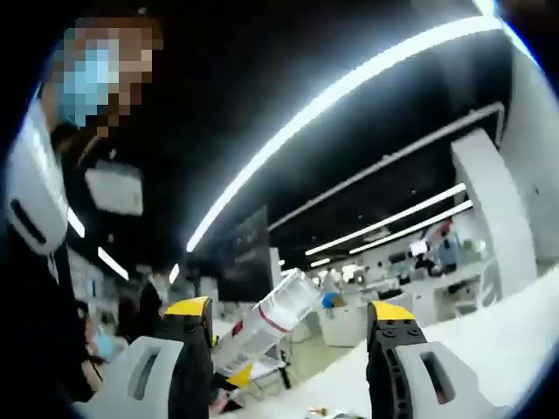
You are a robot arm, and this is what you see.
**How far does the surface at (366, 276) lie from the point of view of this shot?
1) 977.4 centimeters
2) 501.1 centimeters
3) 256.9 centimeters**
2

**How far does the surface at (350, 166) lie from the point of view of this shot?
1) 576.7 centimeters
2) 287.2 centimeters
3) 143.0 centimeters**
2

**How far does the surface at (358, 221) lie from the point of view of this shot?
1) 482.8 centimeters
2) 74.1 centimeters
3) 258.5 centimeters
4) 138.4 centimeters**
1

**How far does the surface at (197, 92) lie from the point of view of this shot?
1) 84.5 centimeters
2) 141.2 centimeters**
2

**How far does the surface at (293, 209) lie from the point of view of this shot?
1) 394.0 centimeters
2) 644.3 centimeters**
1

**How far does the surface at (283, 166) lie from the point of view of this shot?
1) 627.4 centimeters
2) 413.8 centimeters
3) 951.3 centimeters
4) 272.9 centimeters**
4

